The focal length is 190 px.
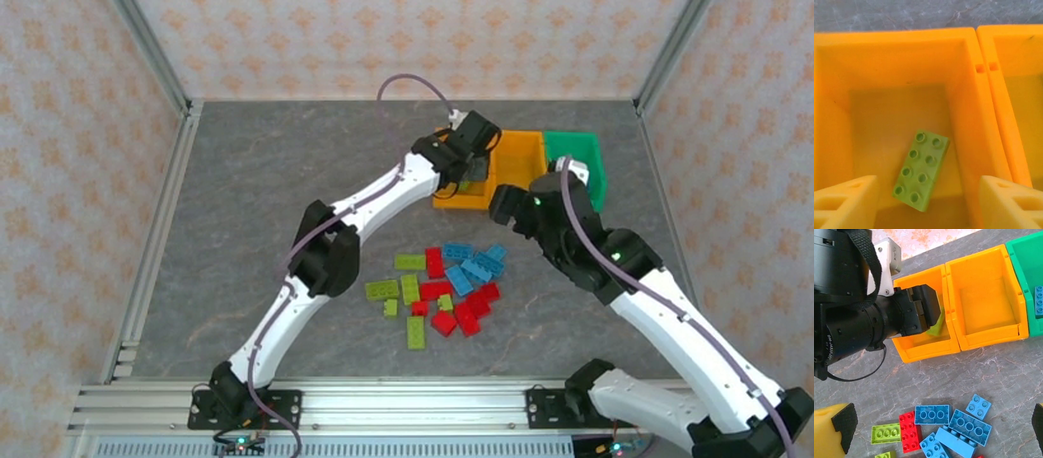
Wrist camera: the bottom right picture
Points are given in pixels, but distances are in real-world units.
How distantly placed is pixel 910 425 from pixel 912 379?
0.093 m

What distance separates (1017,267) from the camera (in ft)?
1.008

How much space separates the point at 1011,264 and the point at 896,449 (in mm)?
395

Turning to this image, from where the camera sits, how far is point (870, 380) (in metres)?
0.435

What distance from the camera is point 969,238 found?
1.627 ft

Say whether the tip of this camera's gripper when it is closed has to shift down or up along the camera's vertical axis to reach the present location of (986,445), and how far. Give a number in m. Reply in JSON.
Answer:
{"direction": "down", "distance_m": 0.129}

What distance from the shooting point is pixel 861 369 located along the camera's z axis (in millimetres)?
458

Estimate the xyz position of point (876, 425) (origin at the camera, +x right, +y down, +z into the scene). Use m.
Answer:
(-0.104, 0.165, 0.385)

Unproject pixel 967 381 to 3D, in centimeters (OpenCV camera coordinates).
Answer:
(7.2, 7.0, 34.6)

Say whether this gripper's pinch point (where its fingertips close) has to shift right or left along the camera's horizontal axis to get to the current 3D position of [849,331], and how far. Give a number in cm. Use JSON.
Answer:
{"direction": "left", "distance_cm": 7.9}

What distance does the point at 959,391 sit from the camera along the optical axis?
0.344 metres

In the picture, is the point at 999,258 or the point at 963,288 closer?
the point at 999,258

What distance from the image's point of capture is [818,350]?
6.37 inches

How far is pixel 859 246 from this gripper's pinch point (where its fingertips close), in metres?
0.138

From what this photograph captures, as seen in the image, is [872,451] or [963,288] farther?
[963,288]

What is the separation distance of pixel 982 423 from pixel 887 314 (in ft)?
0.718

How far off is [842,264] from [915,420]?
0.273 meters

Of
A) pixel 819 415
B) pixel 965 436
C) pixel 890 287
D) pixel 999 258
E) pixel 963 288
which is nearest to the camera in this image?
pixel 819 415

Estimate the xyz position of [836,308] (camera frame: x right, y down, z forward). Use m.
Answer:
(-0.081, -0.031, 0.170)

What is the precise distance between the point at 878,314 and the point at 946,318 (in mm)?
143

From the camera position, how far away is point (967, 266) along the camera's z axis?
1.228 feet

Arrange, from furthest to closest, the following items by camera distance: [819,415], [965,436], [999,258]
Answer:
[999,258] → [965,436] → [819,415]

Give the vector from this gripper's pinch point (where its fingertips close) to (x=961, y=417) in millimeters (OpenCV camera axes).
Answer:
(47, 88, 214)

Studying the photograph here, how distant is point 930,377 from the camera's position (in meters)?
0.379

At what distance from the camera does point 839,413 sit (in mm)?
82

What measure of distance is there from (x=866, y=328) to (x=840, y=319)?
0.030 m
